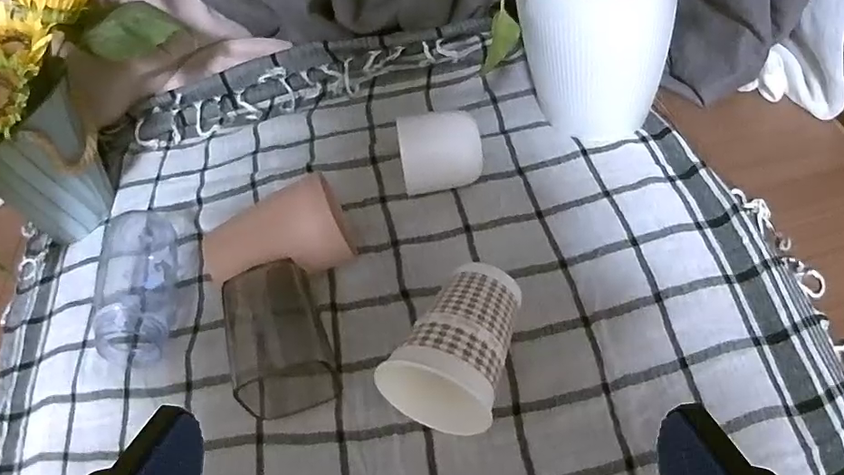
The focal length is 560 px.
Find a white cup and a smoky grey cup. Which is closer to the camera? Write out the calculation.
White cup: at (440, 150), depth ≈ 44.2 cm
Smoky grey cup: at (277, 344), depth ≈ 34.3 cm
Depths: 34.3 < 44.2
Answer: smoky grey cup
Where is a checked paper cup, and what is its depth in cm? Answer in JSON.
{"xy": [454, 348], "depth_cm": 31.2}
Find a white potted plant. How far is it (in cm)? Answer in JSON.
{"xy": [599, 53], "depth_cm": 41.0}
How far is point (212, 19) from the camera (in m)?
0.591
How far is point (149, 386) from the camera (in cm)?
39.9
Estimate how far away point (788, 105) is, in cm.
50.0
